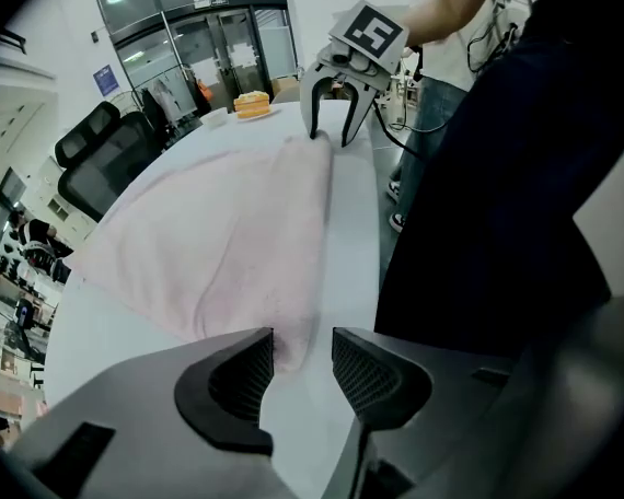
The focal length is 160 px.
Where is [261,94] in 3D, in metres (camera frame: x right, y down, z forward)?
(-0.146, -0.461, 0.365)

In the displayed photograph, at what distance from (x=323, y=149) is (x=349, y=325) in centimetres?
23.9

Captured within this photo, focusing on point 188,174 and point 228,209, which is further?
point 188,174

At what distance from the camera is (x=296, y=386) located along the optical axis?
96 millimetres

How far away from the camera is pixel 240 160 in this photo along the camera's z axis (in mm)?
254

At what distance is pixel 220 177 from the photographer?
229mm

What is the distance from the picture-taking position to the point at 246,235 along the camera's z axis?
16.3cm

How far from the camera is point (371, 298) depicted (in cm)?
12.6

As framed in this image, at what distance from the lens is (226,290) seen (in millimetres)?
134

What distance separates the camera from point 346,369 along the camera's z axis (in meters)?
0.085

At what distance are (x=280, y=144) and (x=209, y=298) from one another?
279mm

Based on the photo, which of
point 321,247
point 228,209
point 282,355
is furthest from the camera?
point 228,209

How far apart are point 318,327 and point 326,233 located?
8.5 cm

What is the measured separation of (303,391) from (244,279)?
10.1cm

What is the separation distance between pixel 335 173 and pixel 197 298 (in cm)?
21.7

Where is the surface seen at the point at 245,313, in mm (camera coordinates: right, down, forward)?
(-54, 53, 124)

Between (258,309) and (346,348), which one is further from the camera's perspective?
(258,309)

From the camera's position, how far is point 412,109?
2469 mm

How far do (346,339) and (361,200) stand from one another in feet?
0.478

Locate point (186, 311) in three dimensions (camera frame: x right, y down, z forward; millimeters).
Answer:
(-116, 59, 125)

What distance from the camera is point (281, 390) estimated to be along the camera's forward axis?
9.5cm

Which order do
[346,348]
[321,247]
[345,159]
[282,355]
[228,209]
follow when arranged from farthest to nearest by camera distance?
[345,159] → [228,209] → [321,247] → [282,355] → [346,348]

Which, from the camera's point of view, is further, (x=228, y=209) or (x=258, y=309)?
(x=228, y=209)
